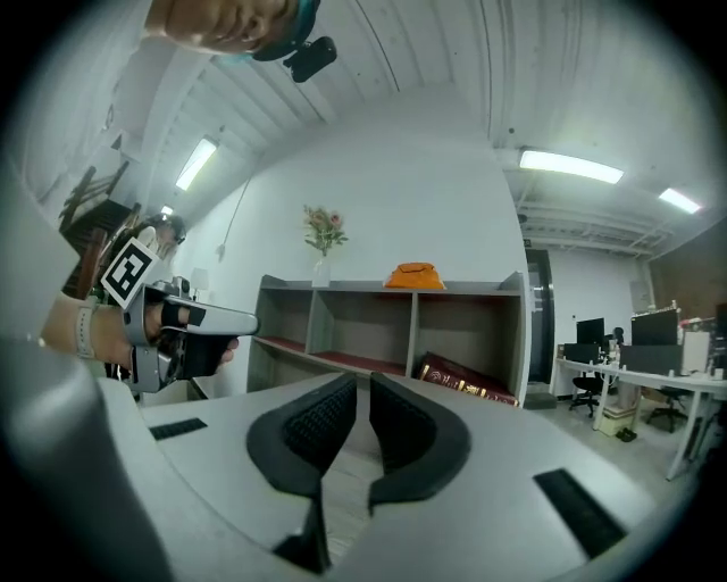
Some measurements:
Distance of the book near 466,382 from the lens? Tell me briefly.
About 30.2 centimetres.

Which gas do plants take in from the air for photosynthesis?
Carbon dioxide

Estimate depth: the point at 456,341. Tell me briefly.
Around 46.2 centimetres.

depth from camera for the point at 227,208
Answer in a sentence.
Its depth is about 151.2 centimetres.

camera to the point at 475,225 distance pls
Tell me briefly.
Looks like 51.5 centimetres.

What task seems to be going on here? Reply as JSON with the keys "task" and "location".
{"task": "handling or arranging items on a shelf with hand-held grippers", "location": "office-like room"}

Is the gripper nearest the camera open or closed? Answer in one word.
Open

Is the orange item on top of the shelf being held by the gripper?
No, nothing is holding it.

